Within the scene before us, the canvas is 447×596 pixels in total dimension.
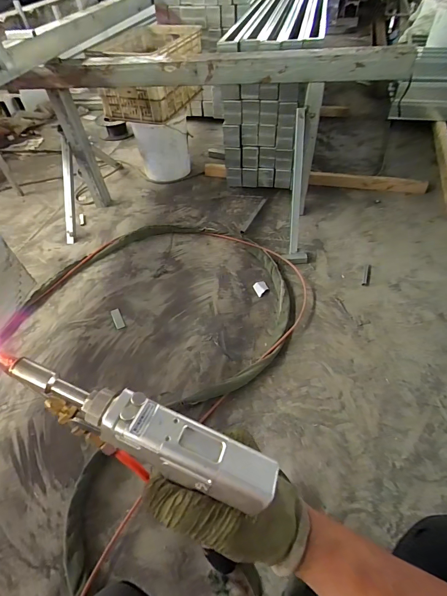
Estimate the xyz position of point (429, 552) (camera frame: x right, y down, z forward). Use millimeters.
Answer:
(244, 302, 386)

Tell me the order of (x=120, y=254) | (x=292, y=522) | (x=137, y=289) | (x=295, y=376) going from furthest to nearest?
(x=120, y=254) → (x=137, y=289) → (x=295, y=376) → (x=292, y=522)

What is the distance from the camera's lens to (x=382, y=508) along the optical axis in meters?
0.799

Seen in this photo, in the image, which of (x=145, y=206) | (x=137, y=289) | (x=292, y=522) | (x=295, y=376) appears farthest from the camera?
(x=145, y=206)

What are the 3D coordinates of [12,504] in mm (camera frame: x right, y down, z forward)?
(-552, 541, 853)

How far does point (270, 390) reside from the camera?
1024mm

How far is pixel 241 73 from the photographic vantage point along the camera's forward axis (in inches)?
44.63

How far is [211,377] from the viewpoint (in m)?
1.068

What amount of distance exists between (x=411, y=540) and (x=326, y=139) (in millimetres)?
2158

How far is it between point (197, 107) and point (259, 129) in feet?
3.129

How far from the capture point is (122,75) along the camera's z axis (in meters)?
1.199

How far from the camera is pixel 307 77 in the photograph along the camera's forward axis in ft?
3.731

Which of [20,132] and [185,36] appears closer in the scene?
[185,36]

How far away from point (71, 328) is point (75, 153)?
2.658 ft

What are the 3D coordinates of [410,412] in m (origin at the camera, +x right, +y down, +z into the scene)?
(0.543, 0.333, 0.944)

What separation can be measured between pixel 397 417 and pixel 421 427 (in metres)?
0.064

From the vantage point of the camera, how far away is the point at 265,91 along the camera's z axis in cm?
130.2

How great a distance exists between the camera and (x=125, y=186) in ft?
6.049

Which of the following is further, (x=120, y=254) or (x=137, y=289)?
(x=120, y=254)

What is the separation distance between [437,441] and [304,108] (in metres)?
1.167

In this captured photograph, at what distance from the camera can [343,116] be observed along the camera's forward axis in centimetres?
210.3

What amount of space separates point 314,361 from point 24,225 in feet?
5.075

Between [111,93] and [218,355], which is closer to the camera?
[218,355]
